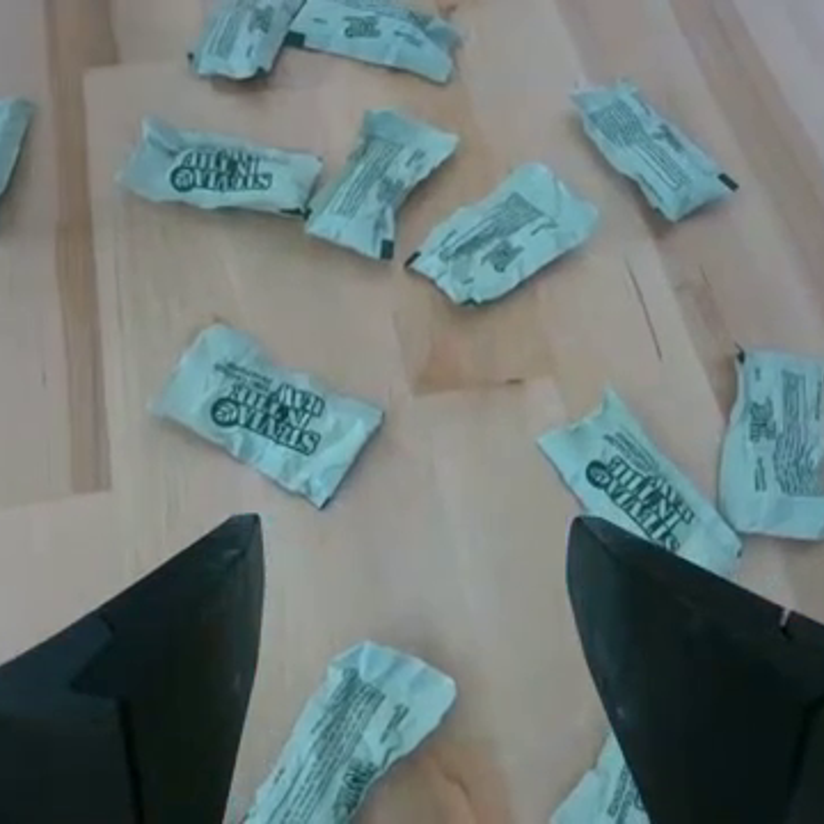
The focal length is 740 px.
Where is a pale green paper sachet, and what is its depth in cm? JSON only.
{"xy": [383, 699], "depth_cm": 18.2}
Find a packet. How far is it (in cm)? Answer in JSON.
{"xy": [506, 236], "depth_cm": 23.5}
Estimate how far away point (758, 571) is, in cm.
20.0
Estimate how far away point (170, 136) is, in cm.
24.0
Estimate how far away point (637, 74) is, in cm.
26.7
